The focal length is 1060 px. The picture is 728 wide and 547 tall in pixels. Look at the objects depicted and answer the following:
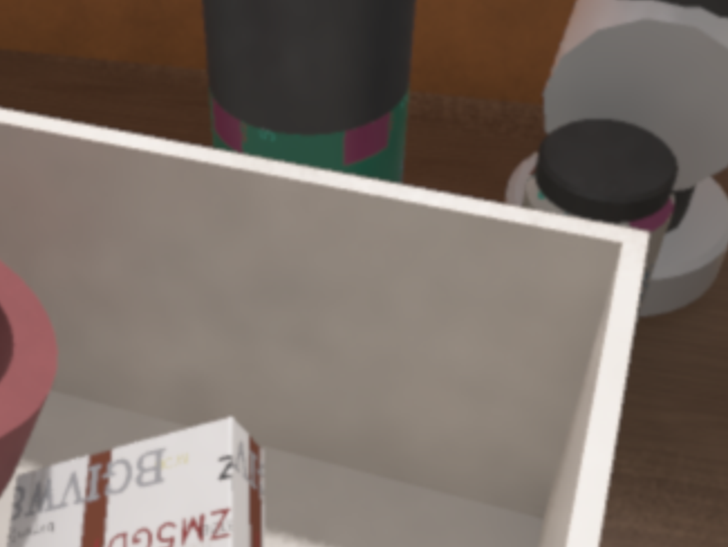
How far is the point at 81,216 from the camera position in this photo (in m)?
0.437

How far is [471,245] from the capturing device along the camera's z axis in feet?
1.284

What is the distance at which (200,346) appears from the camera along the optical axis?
0.473 metres

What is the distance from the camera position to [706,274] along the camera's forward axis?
1.915 ft

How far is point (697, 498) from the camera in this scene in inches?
19.77

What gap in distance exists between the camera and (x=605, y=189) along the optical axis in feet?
1.493

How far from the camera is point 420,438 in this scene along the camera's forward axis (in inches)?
18.60

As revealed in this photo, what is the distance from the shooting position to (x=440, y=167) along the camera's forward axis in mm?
681

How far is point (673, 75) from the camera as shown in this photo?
1.623ft
